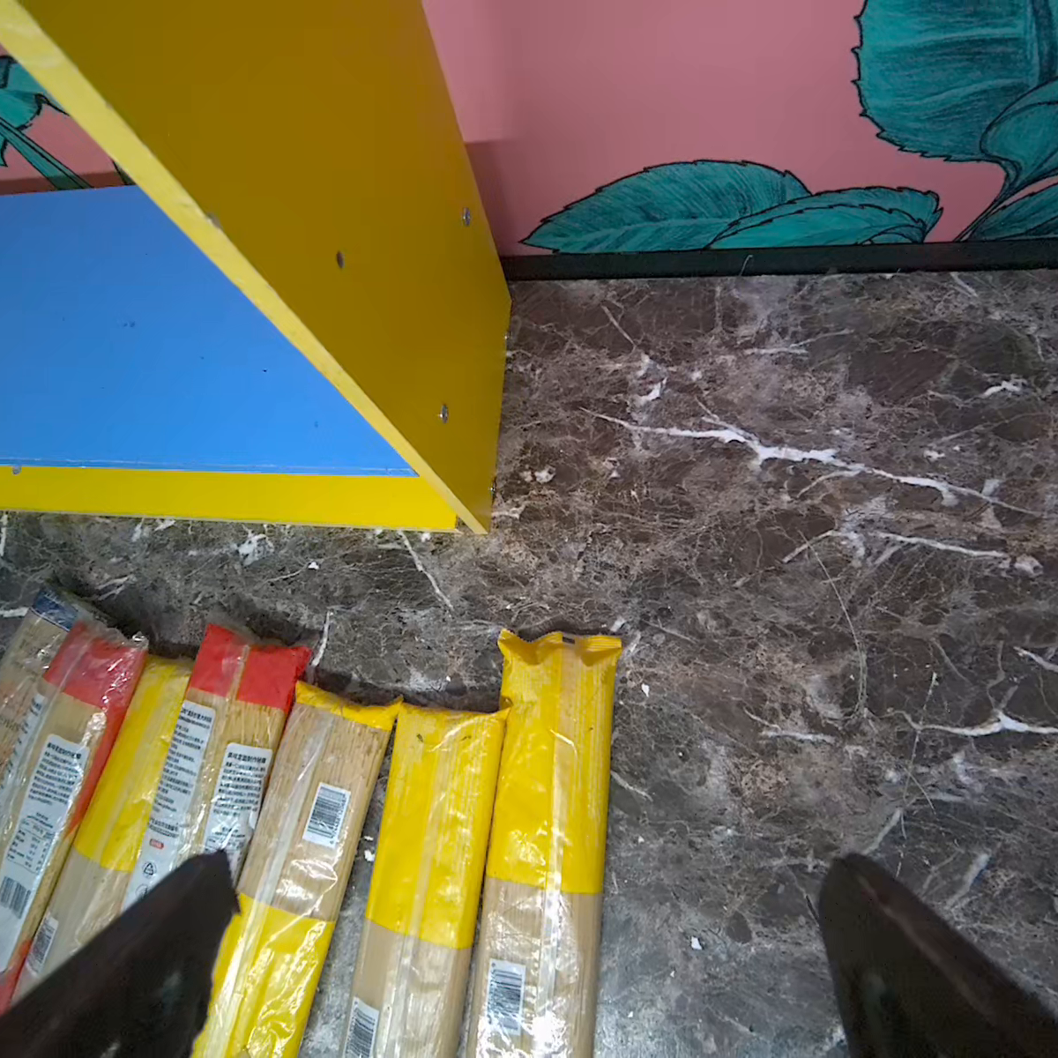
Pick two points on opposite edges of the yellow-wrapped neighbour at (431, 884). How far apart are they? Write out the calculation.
Real size ≈ 7.9 cm
Edges: (372, 875), (480, 893)
Size in pixels = √((480 − 372)² + (893 − 875)²) = 109 px
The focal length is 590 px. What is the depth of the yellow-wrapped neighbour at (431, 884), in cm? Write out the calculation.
Depth = focal length × real size / size in pixels = 590 × 7.9 / 109 = 42.8 cm
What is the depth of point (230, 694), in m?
0.453
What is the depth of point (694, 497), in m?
0.464
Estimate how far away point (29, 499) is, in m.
0.565
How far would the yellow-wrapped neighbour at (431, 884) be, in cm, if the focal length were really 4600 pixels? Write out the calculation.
Depth = focal length × real size / size in pixels = 4600 × 7.9 / 109 = 333.4 cm
